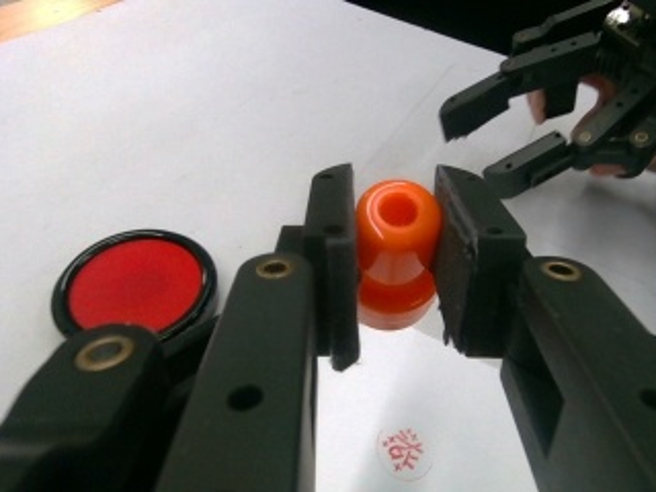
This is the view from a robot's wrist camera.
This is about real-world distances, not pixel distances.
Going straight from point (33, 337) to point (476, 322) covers 195 mm.
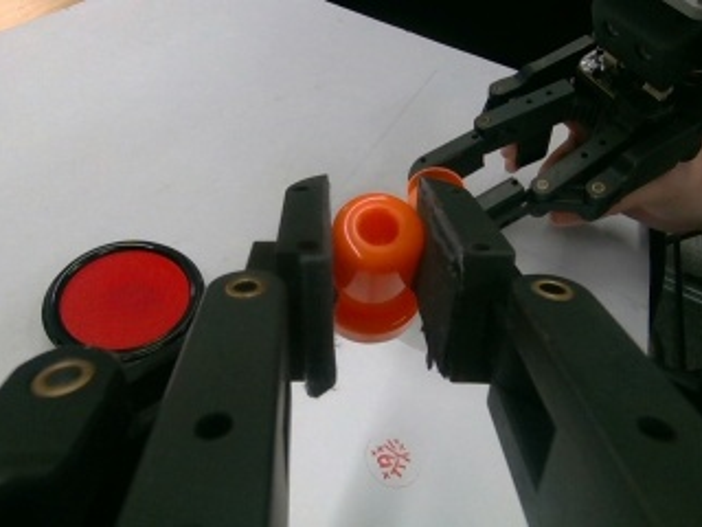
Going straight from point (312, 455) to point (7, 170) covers 234 mm.
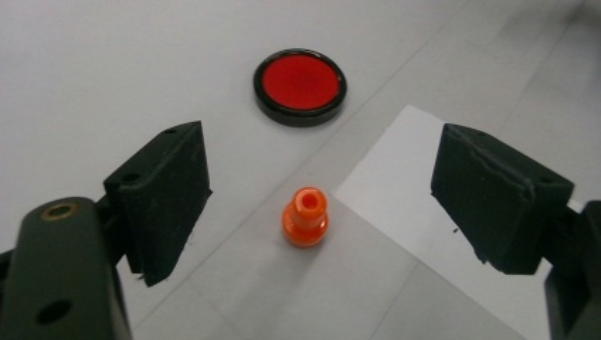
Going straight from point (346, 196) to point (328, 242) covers 33 mm.
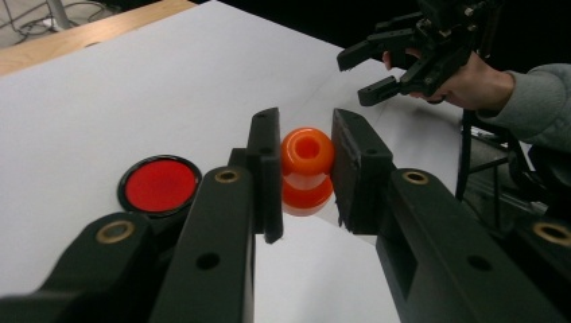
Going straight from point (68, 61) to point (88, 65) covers 25 mm.
